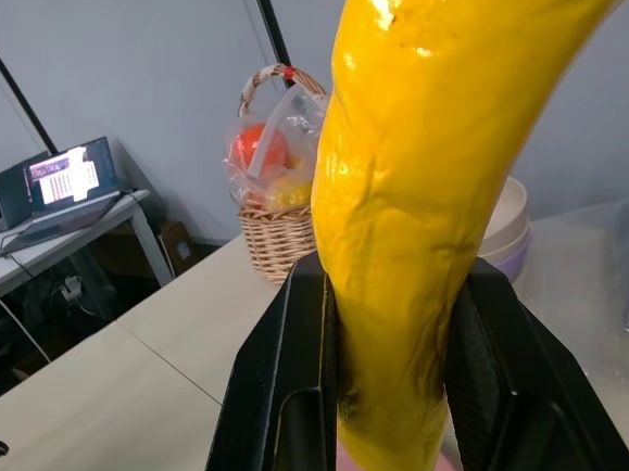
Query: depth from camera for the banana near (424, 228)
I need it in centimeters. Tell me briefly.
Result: Seen from the camera, the banana near (424, 228) lies at a depth of 5.9 cm.
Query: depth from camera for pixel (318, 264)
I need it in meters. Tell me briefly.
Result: The estimated depth of pixel (318, 264) from the camera is 0.076 m.
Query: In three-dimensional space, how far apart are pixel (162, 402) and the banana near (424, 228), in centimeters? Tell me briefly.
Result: Pixel (162, 402) and the banana near (424, 228) are 47.5 cm apart.
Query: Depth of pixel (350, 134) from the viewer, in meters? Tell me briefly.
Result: Seen from the camera, pixel (350, 134) lies at a depth of 0.061 m.
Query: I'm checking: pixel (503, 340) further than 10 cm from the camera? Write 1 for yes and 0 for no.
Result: 0
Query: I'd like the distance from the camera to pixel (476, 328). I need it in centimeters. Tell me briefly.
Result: The distance from the camera to pixel (476, 328) is 6.4 cm.
